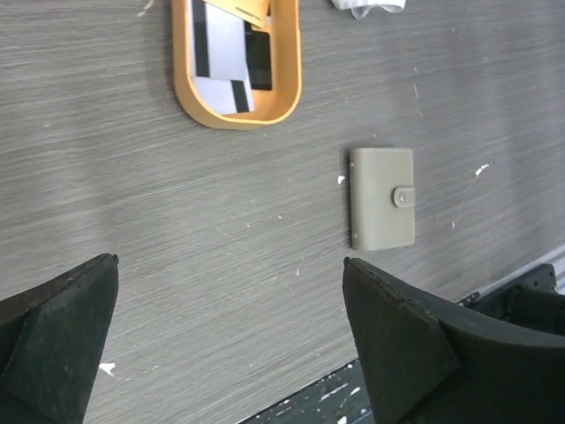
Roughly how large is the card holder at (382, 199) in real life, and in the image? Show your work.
Real size: about 10.3 cm
Opposite edges: (381, 149), (384, 248)
Size in pixels = sqrt((384 - 381)^2 + (248 - 149)^2) = 99 px
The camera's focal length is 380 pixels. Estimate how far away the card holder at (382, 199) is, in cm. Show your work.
Depth = focal length * real size / size in pixels = 380 * 10.3 / 99 = 39.5 cm
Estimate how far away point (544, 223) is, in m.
0.56
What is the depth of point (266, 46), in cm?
34.6
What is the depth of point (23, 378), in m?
0.08
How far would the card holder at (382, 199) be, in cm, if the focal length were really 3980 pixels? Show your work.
Depth = focal length * real size / size in pixels = 3980 * 10.3 / 99 = 414.1 cm
